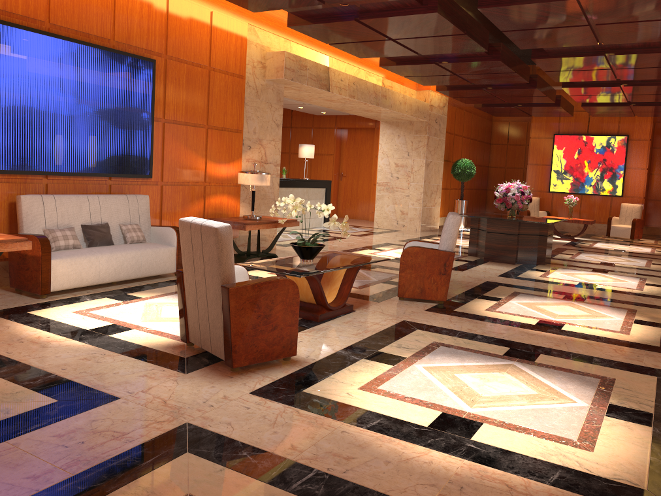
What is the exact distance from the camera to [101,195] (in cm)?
639

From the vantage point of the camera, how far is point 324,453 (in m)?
2.78

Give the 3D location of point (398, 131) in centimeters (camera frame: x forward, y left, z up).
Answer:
(1457, -171, 295)

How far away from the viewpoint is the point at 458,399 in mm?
3547

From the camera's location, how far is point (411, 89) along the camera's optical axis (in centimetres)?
1392

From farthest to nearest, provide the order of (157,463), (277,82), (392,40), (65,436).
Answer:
(277,82)
(392,40)
(65,436)
(157,463)

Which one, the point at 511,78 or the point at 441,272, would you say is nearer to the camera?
the point at 441,272

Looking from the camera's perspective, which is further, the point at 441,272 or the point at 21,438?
the point at 441,272

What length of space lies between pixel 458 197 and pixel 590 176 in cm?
378

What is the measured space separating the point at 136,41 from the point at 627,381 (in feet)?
20.2

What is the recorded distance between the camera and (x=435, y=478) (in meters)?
2.61

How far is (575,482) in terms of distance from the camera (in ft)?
8.68

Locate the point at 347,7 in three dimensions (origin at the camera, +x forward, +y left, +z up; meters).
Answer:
(7.06, -0.21, 2.98)

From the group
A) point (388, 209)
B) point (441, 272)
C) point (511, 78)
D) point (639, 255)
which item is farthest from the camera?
point (388, 209)

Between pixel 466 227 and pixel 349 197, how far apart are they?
3556 millimetres

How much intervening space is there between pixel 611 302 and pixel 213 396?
17.4 ft

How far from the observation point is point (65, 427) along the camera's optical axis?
289cm

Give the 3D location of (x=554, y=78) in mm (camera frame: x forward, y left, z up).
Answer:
(10484, -4111, 3100)

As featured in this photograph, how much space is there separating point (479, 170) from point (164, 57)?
14.0 meters

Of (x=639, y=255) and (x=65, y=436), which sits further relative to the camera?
(x=639, y=255)

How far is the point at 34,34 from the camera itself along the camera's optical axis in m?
5.69

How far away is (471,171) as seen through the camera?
52.4ft

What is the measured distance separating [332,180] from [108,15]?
436 inches
